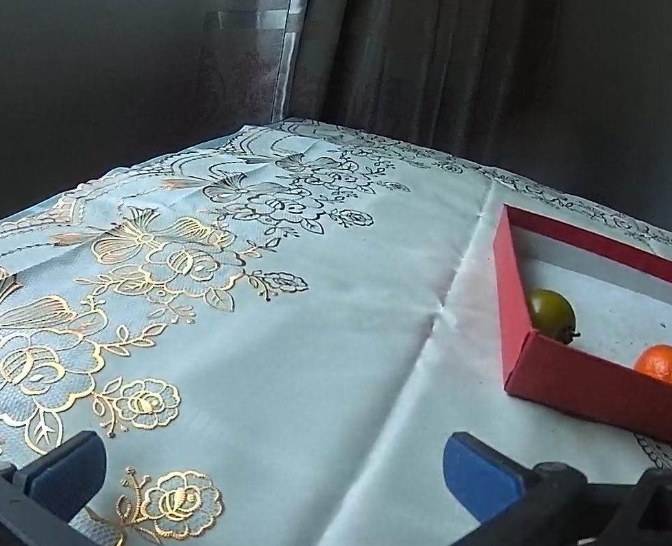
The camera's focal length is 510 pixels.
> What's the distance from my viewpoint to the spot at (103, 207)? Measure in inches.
12.9
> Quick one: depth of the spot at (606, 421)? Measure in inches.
8.5
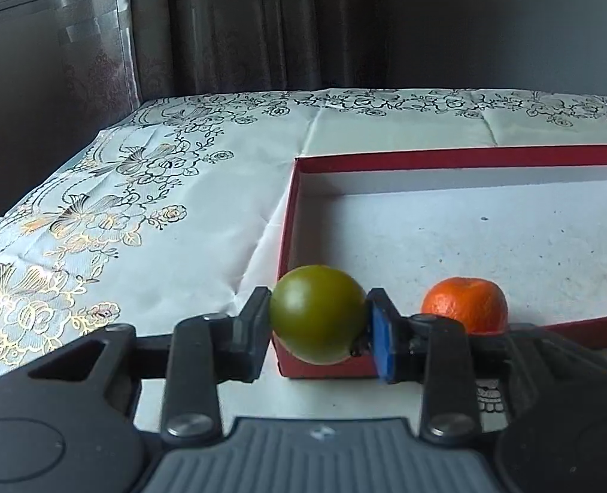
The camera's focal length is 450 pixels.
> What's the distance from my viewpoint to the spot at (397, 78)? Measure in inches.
49.3
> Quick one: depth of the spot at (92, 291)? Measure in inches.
11.2
